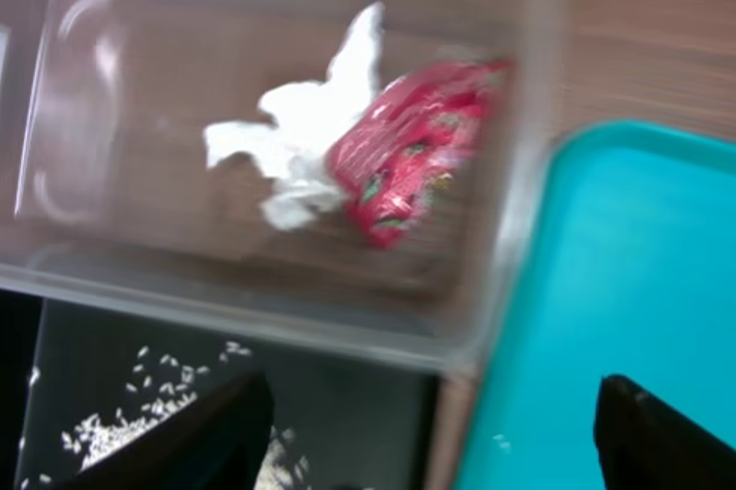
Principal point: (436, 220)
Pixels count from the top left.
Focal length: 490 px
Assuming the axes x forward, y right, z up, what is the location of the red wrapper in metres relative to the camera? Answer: [0.233, -0.013, 0.037]
